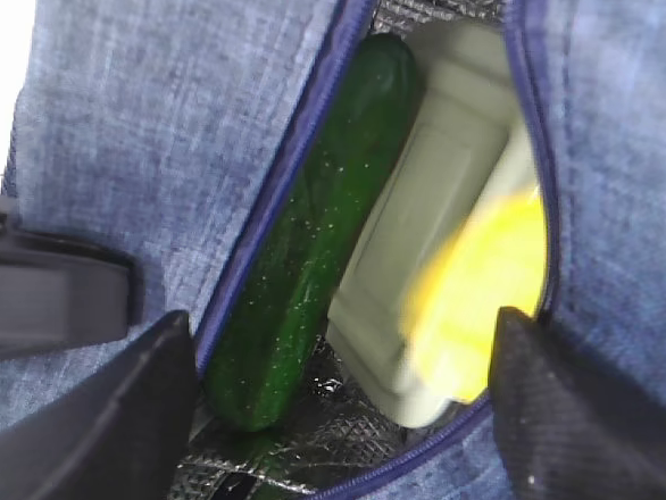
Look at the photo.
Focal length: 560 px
farther of the spot at pixel (7, 378) and the spot at pixel (124, 403)	The spot at pixel (7, 378).
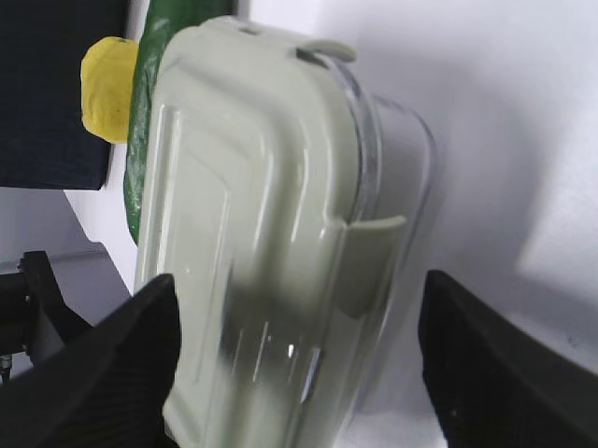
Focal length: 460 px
farther of the box at (253, 216) and the spot at pixel (505, 362)	The box at (253, 216).
